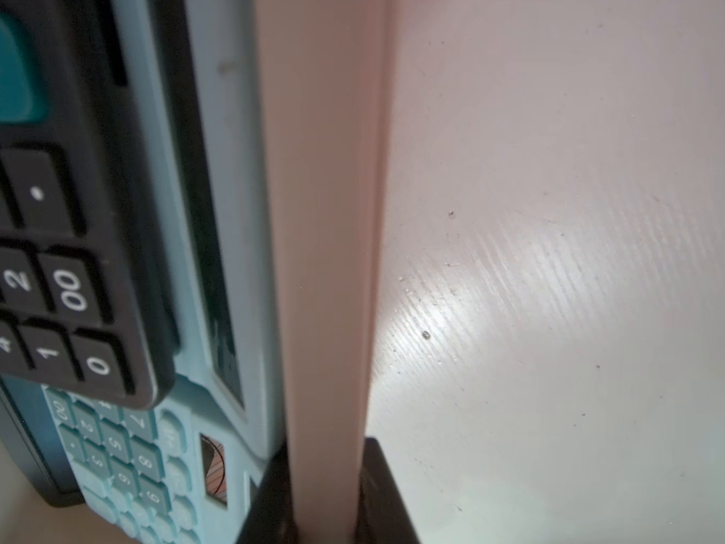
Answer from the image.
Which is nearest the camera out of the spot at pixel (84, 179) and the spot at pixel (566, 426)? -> Looks like the spot at pixel (84, 179).
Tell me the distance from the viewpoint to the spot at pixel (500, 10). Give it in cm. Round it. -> Around 15 centimeters.
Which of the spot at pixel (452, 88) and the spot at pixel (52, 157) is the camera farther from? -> the spot at pixel (452, 88)
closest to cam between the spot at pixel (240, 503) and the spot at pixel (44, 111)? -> The spot at pixel (44, 111) is nearer the lens.
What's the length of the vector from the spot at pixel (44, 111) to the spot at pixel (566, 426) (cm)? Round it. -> Roughly 27 centimeters.
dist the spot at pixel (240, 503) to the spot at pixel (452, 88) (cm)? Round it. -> About 17 centimeters, straight-line.
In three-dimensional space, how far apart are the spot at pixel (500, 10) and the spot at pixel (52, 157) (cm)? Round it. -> Close to 16 centimeters.
